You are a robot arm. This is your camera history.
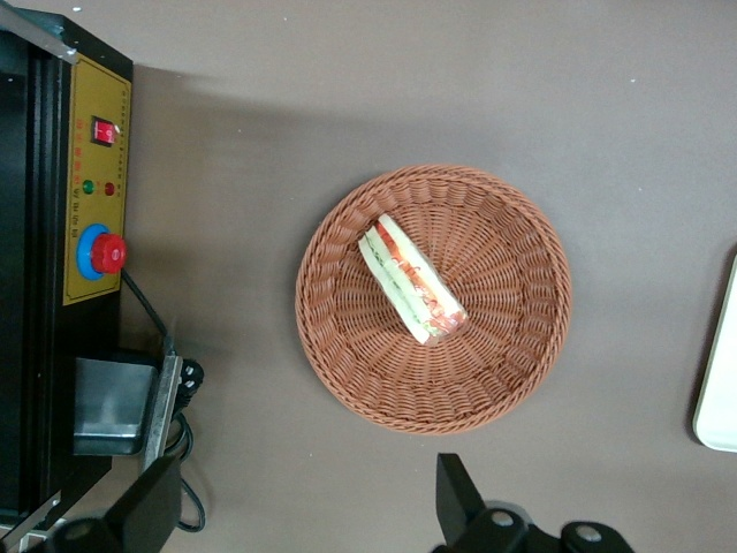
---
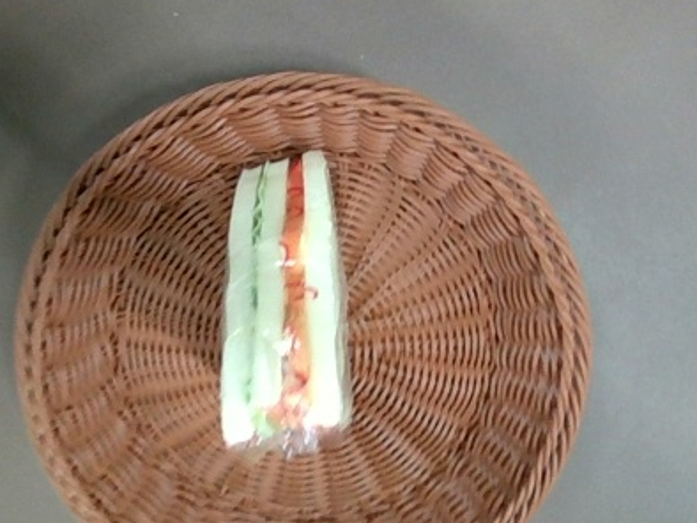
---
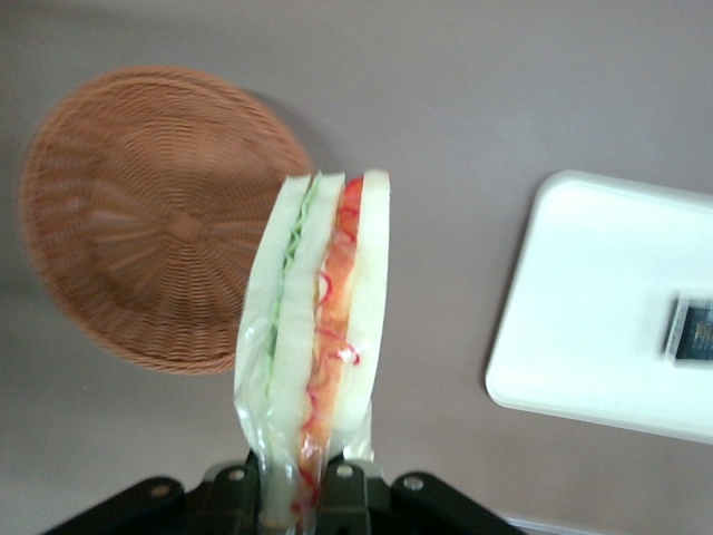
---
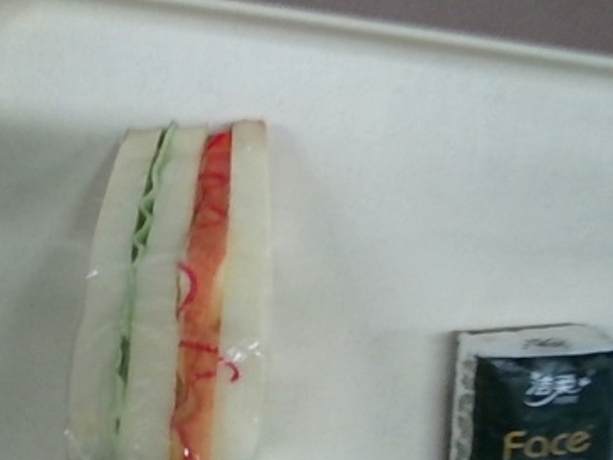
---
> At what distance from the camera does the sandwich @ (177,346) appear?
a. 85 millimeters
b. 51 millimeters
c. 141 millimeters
c
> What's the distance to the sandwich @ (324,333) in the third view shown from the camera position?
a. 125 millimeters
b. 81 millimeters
a
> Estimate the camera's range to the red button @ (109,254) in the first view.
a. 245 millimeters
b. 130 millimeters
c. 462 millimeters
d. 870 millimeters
c
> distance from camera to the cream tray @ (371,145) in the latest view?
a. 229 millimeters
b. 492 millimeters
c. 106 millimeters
a
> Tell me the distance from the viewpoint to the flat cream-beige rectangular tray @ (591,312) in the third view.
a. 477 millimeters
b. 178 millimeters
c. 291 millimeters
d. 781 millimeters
a
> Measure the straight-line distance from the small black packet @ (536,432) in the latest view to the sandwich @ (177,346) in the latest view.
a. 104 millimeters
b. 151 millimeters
b
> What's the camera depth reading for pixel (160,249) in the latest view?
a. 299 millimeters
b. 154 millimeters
b
